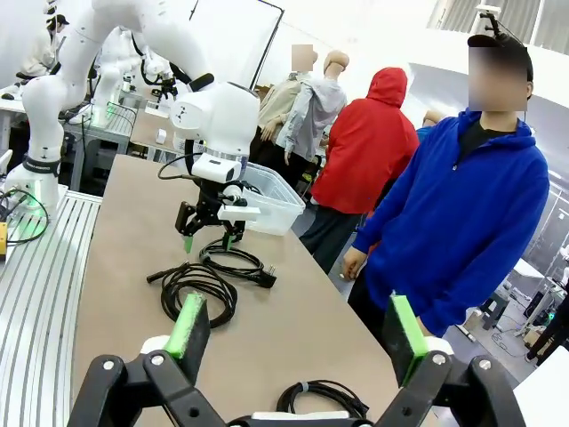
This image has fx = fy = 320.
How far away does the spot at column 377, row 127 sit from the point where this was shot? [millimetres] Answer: 1807 millimetres
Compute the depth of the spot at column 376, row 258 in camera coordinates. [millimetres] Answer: 950 millimetres
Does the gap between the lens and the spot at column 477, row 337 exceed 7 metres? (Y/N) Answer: N
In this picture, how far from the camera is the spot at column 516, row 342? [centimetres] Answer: 304.2 centimetres
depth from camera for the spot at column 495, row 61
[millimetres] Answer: 554 millimetres
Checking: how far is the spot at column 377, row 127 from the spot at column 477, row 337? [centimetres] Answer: 252.3 centimetres
